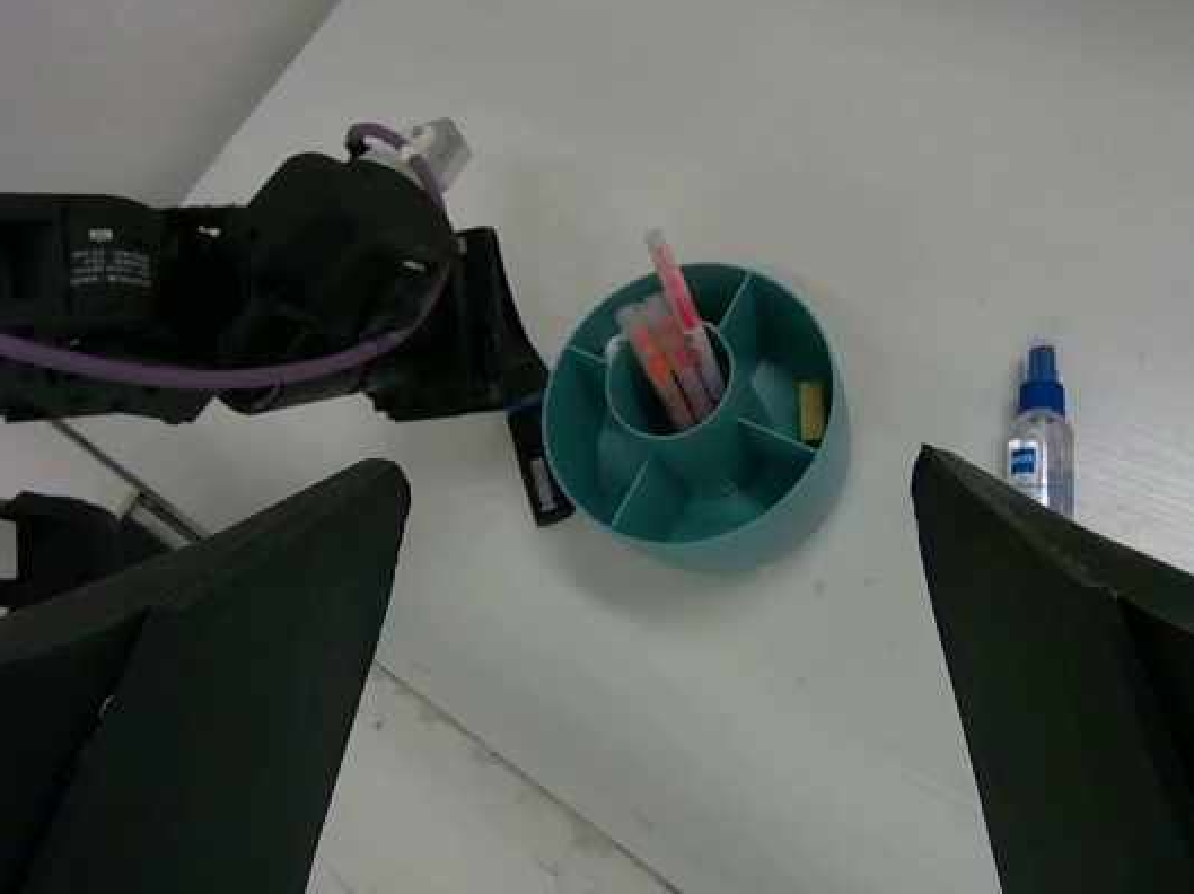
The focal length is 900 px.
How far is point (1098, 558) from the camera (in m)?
0.095
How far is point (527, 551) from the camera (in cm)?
52.6
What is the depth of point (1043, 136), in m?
0.546
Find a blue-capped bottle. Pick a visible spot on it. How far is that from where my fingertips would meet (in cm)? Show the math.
Where the fingertips would meet: at (656, 474), depth ≈ 14.9 cm
Blue-capped bottle: at (1043, 445), depth ≈ 44.0 cm
Ahead = object depth - fingertip depth = 44.0 - 14.9 = 29.1 cm
Right of the fingertips ≈ 18.1 cm
Down from the fingertips ≈ 2.4 cm
Distance = √(ahead² + right² + down²) = √(29.1² + 18.1² + 2.4²) = 34.4 cm
